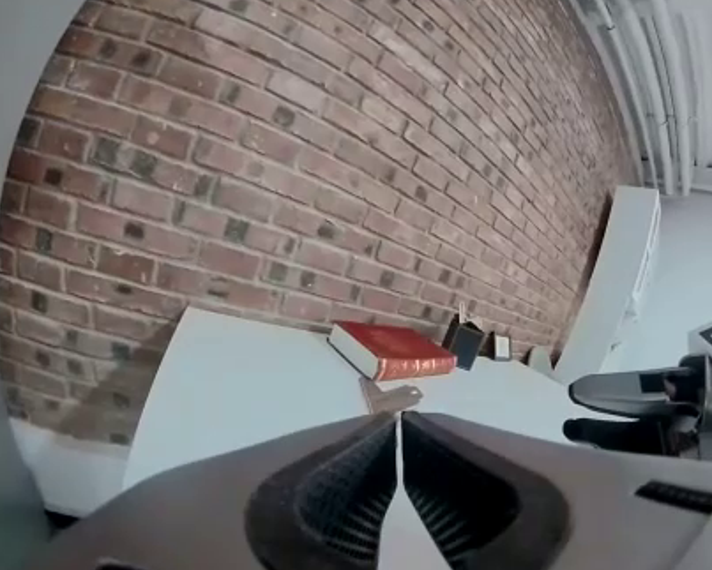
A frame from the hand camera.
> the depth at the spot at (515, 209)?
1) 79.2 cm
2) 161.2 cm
1
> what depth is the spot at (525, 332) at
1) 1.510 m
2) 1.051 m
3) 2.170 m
2
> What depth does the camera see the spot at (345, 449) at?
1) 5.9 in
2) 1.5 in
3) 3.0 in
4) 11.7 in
3
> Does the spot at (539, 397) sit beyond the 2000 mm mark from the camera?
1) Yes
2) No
2
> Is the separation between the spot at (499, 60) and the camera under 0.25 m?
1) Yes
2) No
2
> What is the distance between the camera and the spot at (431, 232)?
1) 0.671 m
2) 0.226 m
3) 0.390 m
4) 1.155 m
1
